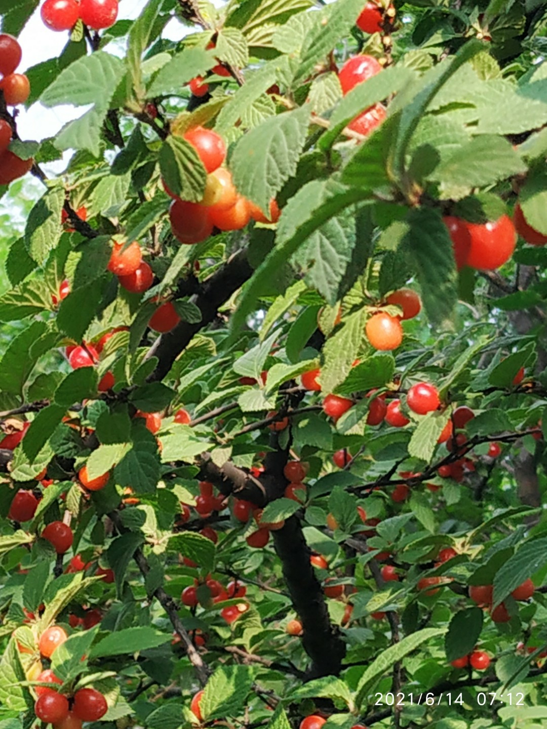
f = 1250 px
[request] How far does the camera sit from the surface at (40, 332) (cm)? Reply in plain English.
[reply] I'd estimate 48.7 centimeters.
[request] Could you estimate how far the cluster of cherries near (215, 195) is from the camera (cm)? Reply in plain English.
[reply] 32.6 centimeters, roughly.
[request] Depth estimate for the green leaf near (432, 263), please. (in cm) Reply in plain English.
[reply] 27.3 centimeters from the camera.
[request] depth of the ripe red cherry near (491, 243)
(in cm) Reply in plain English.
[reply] Its depth is about 30.6 centimeters.
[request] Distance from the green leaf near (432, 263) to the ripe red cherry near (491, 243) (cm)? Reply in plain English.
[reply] Roughly 3.8 centimeters.
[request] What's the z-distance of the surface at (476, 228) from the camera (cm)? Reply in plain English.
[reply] It's 30.3 centimeters away.
